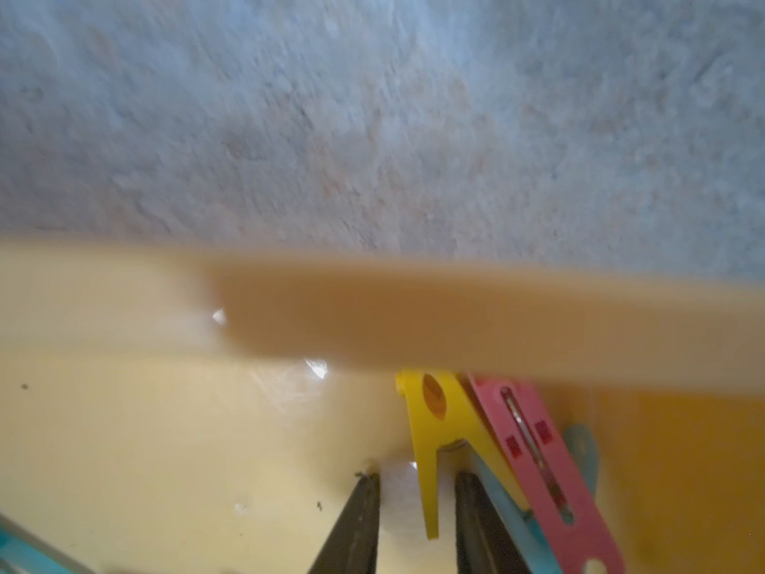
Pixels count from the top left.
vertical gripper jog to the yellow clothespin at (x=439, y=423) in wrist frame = up: 2.5 centimeters
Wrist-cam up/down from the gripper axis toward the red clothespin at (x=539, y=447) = up
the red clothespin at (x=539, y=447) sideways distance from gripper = right: 2.8 centimeters
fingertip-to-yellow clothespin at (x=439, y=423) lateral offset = right: 0.5 centimeters
